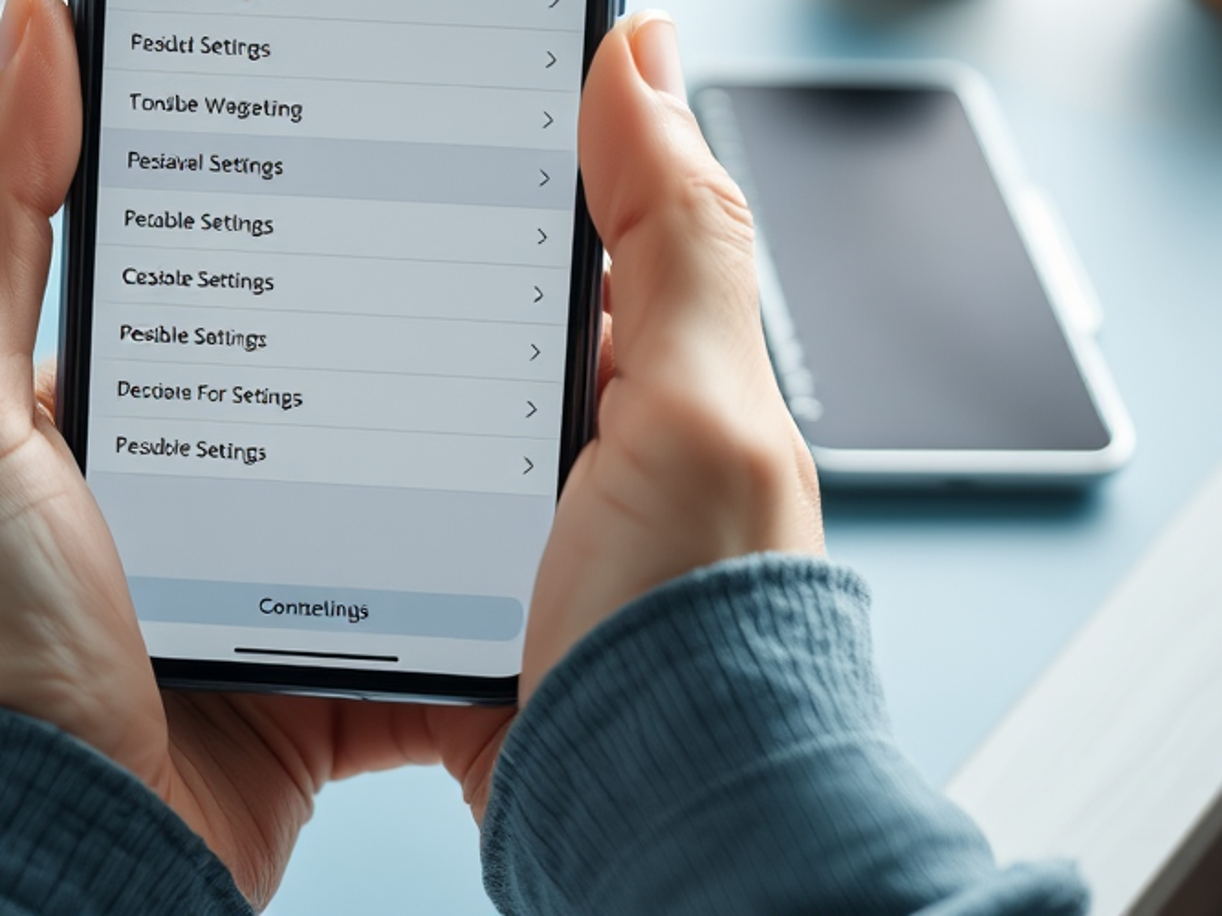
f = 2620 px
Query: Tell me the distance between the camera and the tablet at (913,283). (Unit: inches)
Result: It's roughly 30.9 in from the lens.
